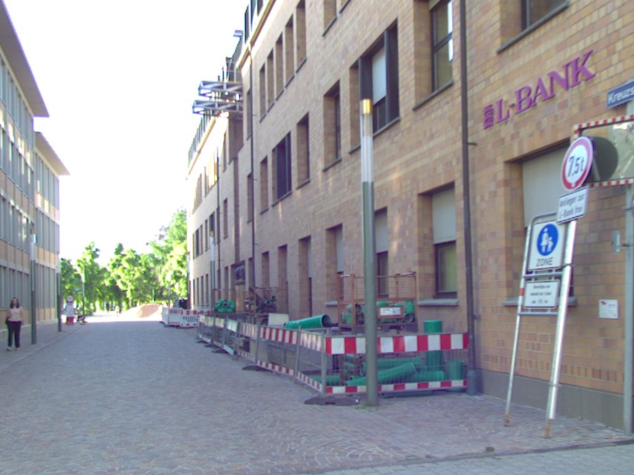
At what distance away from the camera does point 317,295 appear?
63.2ft

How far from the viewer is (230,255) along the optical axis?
3458 cm

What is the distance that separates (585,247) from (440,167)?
4.23m

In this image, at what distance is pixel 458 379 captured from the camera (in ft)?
34.5

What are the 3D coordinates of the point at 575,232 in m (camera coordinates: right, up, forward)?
(2.91, 0.04, 7.51)

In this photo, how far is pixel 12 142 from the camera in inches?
1311

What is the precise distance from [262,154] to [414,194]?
48.2ft

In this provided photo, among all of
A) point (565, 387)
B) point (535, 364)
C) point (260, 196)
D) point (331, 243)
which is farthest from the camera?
point (260, 196)

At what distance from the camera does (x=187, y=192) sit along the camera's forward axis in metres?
58.4

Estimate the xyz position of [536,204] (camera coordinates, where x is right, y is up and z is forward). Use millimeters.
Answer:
(3223, 459, 9757)

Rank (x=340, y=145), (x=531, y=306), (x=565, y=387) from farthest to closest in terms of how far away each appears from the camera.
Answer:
(x=340, y=145) > (x=531, y=306) > (x=565, y=387)

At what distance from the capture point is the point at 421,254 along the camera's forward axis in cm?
1277

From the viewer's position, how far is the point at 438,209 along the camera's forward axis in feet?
41.3

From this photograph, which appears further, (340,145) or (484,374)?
(340,145)

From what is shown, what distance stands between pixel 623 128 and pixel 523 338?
3.37 metres

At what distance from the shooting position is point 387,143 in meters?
14.2

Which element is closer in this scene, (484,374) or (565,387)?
(565,387)

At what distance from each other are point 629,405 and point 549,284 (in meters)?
1.59

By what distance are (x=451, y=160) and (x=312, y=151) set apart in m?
8.68

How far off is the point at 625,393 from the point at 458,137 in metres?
5.18

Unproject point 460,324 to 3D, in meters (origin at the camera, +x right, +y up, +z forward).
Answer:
(2.43, -1.45, 11.10)

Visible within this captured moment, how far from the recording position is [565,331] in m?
7.31

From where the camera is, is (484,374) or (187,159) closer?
(484,374)
